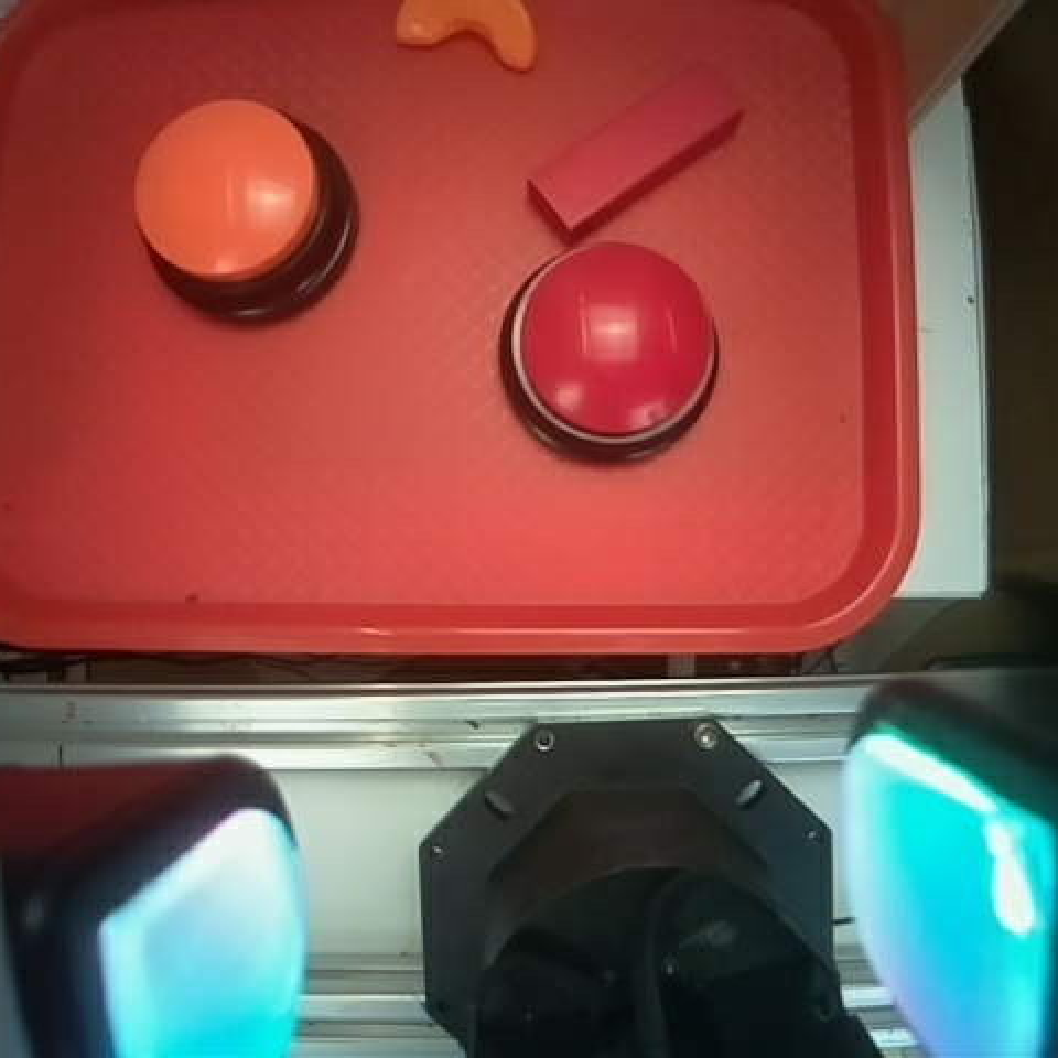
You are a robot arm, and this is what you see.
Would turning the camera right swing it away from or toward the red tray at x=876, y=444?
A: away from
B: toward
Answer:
B
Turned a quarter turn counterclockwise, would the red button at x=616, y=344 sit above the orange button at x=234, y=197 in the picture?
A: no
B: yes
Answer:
B
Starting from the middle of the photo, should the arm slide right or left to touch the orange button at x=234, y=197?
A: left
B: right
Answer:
A
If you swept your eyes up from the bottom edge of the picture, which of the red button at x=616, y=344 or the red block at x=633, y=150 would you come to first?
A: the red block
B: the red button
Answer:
B
